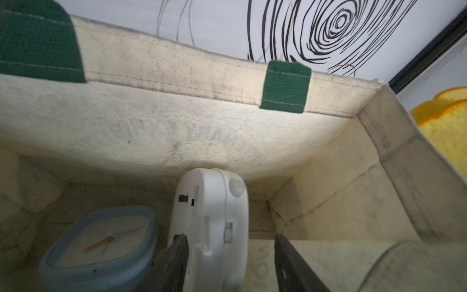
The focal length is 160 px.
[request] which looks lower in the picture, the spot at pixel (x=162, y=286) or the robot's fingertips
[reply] the spot at pixel (x=162, y=286)
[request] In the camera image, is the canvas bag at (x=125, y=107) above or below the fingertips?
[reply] above
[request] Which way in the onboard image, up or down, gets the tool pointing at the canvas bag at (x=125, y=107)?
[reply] up
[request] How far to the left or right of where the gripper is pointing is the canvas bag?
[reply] left: 8 centimeters
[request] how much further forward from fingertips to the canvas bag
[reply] 6 centimeters
